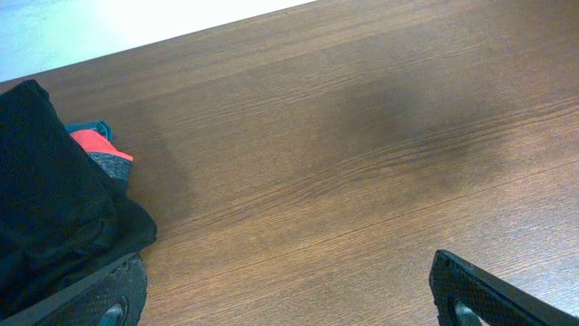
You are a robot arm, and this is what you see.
In this picture, how far from the camera is point (x=388, y=217)? Roughly is fine.

0.39 m

please estimate depth for point (x=408, y=211)
Roughly is fine.

0.39 m

Is it point (x=393, y=237) or point (x=164, y=127) that's farther from the camera?

Point (x=164, y=127)

Depth to point (x=146, y=216), please. Roughly is fine.

0.34 m

Measure the straight-line distance from point (x=388, y=217) to point (x=389, y=143). Roughly is fine.

0.12 m

Which has the lower depth value, point (x=389, y=143) or point (x=341, y=74)?

Point (x=389, y=143)

Calculate the distance from point (x=341, y=74) to point (x=408, y=211). Roughly is fine.

0.26 m

Kindly provide the distance between point (x=146, y=216) and point (x=393, y=237). Roughly is fine.

0.30 m

